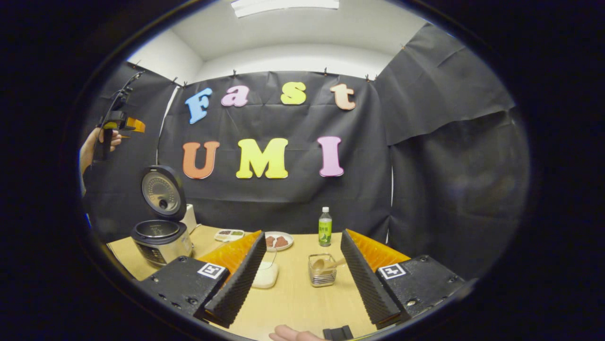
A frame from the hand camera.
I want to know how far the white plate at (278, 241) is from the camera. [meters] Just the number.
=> 0.676
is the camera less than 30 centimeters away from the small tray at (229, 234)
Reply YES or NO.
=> NO
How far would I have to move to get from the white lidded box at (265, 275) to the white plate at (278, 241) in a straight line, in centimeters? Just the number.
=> 33.7
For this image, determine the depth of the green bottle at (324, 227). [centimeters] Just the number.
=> 64.4
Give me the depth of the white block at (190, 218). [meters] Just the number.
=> 0.669
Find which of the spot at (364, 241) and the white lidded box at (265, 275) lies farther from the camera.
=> white lidded box at (265, 275)
